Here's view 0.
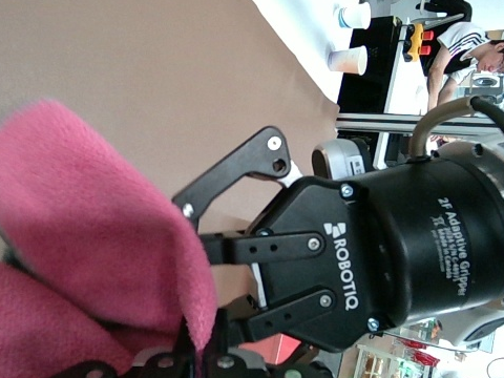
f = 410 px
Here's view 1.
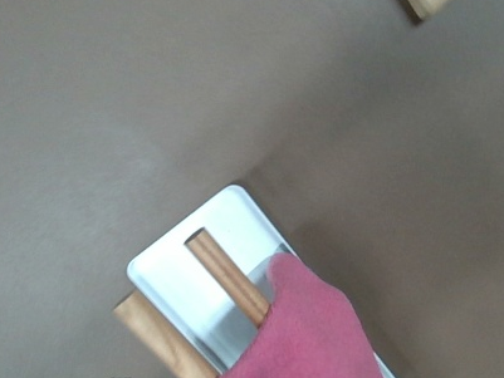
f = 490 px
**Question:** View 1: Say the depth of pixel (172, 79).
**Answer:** Close to 35.3 cm.

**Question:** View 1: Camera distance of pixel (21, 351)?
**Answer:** Close to 37.9 cm.

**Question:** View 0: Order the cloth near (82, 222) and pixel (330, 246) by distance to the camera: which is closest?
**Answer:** The closer one is the cloth near (82, 222).

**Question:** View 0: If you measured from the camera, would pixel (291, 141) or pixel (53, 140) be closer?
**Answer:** Pixel (53, 140) is nearer.

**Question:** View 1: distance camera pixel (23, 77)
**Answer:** Depth: 35.1 cm.

